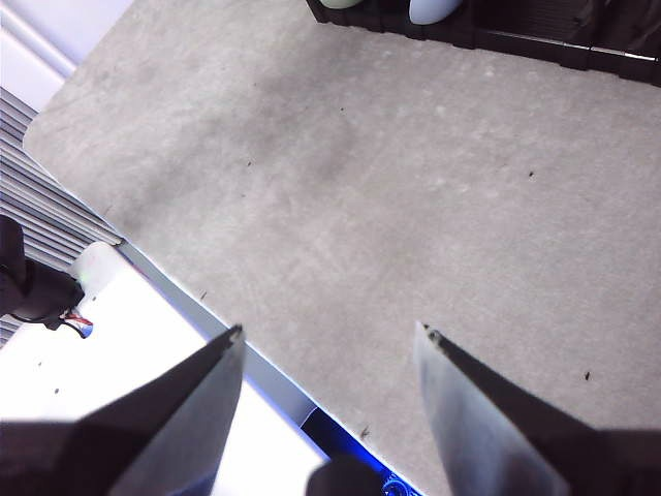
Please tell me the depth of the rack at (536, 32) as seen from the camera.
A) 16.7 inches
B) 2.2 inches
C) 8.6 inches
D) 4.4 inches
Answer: A
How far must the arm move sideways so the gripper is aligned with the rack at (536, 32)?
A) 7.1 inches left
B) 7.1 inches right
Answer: B
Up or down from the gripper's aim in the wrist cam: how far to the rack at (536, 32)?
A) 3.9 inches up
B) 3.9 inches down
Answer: A
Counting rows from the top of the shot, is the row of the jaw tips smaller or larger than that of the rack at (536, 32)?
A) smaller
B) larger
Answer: B
